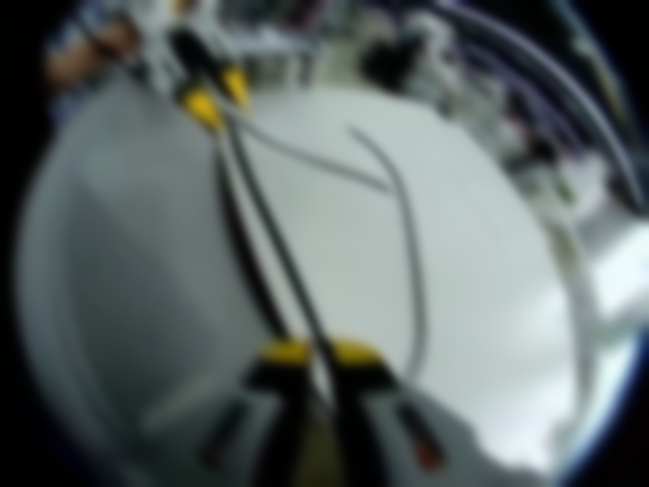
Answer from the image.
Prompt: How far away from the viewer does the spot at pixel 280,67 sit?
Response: Around 62.0 inches.

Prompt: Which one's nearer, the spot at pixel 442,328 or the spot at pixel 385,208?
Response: The spot at pixel 442,328.

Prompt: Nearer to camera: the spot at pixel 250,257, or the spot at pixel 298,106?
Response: The spot at pixel 250,257.

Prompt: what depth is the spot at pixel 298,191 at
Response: Around 13.2 inches.

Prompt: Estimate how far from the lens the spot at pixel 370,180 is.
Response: Around 15.3 inches.

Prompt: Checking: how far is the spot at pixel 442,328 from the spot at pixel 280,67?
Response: Around 95.0 inches.

